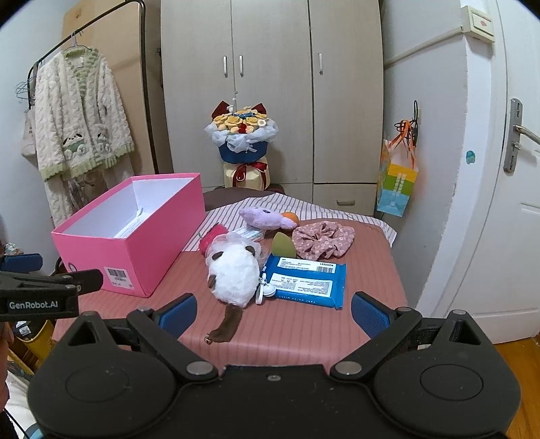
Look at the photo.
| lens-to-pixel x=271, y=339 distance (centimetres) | 29.6 |
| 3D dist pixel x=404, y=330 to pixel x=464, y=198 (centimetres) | 71.2 |
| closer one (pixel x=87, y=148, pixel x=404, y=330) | pixel x=404, y=330 |
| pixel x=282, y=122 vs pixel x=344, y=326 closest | pixel x=344, y=326 |
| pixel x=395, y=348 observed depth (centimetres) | 6.3 |
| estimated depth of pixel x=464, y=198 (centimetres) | 55.6 |
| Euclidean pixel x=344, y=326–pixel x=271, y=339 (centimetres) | 9.8 |
